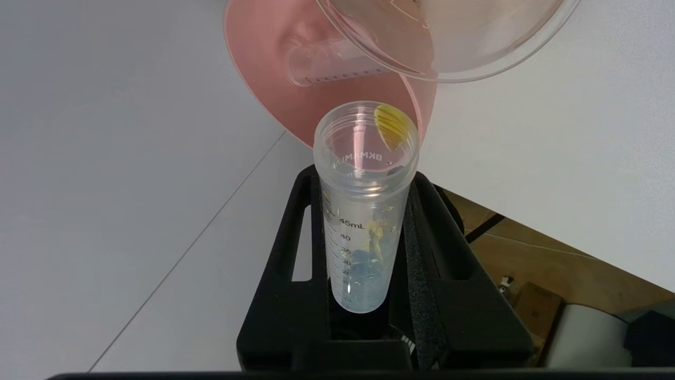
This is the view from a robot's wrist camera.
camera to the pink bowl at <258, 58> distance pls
approximately 25.7 cm
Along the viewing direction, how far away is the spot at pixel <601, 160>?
approximately 23.2 cm
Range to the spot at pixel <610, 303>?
approximately 158.3 cm
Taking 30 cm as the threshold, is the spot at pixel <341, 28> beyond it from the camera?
no
